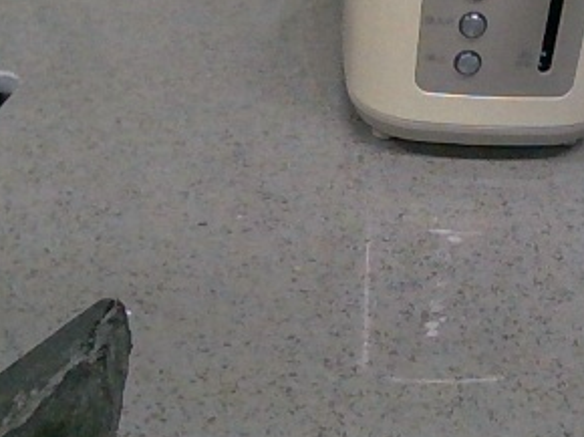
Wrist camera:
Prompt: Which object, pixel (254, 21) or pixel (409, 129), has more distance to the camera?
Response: pixel (254, 21)

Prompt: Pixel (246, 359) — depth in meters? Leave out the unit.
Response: 0.330

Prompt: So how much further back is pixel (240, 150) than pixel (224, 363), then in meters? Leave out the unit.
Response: 0.133

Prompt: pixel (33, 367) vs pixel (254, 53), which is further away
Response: pixel (254, 53)

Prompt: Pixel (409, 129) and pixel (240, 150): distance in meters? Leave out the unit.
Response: 0.097

